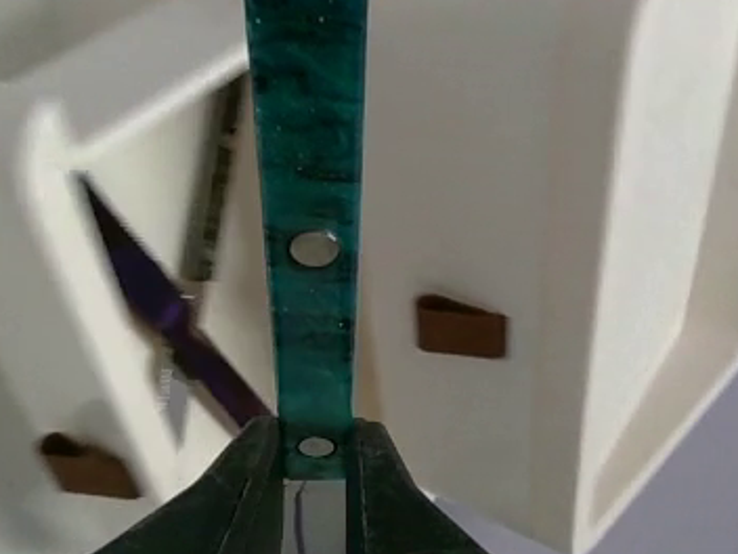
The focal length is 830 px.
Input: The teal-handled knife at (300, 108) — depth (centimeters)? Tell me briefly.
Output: Around 10.0 cm.
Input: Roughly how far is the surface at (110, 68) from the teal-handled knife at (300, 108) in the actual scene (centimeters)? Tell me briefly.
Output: The distance is about 16.9 cm.
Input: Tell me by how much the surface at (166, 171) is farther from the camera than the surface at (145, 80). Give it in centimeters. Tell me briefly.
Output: Depth difference is 8.2 cm.
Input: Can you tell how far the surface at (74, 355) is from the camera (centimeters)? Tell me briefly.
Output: Roughly 24.1 cm from the viewpoint.
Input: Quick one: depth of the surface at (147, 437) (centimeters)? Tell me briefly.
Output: Estimated at 25.9 cm.
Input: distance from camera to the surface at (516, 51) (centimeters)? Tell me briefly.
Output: Maybe 24.7 cm.
